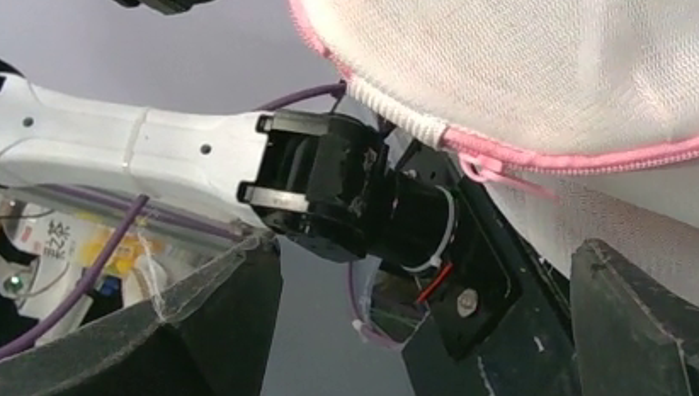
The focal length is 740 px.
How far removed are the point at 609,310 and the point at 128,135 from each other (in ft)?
1.400

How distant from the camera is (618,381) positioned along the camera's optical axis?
0.101m

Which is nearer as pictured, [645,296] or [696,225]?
[645,296]

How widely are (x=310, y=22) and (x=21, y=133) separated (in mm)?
387

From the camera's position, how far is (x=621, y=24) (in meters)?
0.143

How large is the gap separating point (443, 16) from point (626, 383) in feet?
0.296

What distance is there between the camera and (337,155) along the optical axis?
0.460m

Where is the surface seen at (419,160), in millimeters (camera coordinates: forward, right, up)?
(590, 58, 30)

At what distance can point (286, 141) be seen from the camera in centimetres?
47.1

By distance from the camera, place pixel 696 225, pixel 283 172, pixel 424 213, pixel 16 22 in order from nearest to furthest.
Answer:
pixel 696 225
pixel 283 172
pixel 424 213
pixel 16 22

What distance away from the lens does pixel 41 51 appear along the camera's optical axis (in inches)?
28.40

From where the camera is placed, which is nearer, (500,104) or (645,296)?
(645,296)

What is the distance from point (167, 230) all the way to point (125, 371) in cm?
80.6

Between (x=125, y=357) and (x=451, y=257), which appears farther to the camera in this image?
(x=451, y=257)

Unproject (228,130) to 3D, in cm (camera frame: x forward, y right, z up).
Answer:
(48.0, -7.4, 4.3)

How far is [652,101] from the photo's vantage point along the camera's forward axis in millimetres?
142

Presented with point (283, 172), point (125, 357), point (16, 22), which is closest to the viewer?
point (125, 357)

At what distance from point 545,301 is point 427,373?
11.2 cm

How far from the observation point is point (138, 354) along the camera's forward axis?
9.0 centimetres

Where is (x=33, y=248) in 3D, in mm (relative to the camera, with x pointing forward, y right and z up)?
(1054, -414, -66)

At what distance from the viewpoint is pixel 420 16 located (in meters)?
0.159

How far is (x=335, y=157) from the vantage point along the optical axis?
0.460m

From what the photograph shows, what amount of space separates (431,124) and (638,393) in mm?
81
